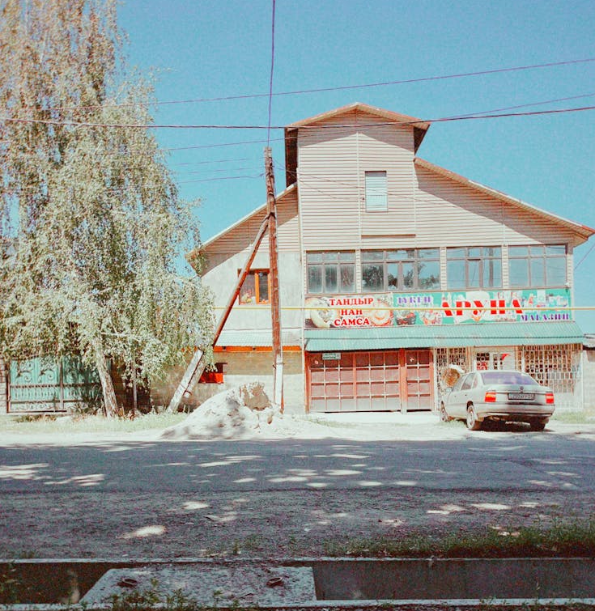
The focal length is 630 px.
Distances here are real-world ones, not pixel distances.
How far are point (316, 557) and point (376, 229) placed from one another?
875 inches

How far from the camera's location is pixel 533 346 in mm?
24879

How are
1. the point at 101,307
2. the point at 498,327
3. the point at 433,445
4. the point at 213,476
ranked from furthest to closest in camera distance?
the point at 498,327 > the point at 101,307 > the point at 433,445 > the point at 213,476

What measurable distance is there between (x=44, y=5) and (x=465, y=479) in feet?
69.7

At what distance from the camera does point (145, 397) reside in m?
24.0

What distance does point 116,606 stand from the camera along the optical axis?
3507 millimetres

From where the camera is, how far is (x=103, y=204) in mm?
20235

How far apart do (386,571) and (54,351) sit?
1793 centimetres

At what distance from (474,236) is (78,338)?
15.9 metres

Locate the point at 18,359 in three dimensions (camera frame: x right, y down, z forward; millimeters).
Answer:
(-9504, 1845, 21523)

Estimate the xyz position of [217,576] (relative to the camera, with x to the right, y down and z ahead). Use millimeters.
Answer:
(-526, 1780, 4150)

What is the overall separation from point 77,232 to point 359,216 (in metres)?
11.4

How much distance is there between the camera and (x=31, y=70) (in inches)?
816

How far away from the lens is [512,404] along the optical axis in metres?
16.0

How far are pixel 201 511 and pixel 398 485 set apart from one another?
8.49ft

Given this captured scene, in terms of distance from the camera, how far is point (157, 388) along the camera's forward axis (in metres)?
24.4

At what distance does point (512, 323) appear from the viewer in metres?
25.0

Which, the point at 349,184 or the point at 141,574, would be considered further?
the point at 349,184

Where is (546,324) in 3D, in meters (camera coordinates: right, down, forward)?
(9.80, 0.73, 24.94)

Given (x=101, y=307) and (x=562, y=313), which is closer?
(x=101, y=307)

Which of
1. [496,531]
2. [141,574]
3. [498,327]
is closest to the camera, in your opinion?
[141,574]

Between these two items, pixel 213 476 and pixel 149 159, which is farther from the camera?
pixel 149 159

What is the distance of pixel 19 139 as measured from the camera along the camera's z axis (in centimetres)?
2022
